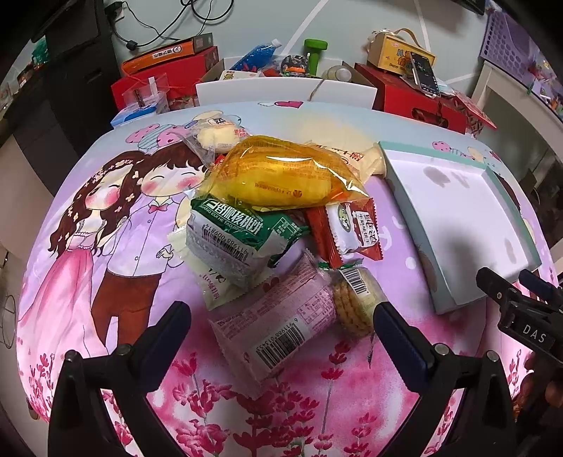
Input: Say the depth of the spot at x=182, y=319. In centimetres, please. Answer in JSON.
Output: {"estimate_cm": 9.5}
Input: Estimate, in the real 3D scene, the distance from the spot at x=391, y=90 to the spot at x=257, y=195. In centimetres, please. Answer in JSON.
Output: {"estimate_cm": 52.4}
Input: Taking depth into account, what's the distance between the spot at x=255, y=376 and the spot at x=182, y=319 (centimetres)? Answer in JSON.
Output: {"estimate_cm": 6.7}
Input: what depth is the spot at x=257, y=195 at
In centimetres, please. Answer in JSON.
Output: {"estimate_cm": 14.9}
Input: Judging from the image, how far is the spot at x=270, y=127 from the spot at x=193, y=143 (centimetres)? Answer in JSON.
Output: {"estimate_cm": 13.2}
Input: Estimate the camera's range to the spot at x=242, y=159. In centimetres, please. Answer in JSON.
Output: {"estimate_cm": 13.1}
Input: Need depth of the spot at x=255, y=376 from the camera. In centimetres, please. Answer in JSON.
Output: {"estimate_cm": 12.3}
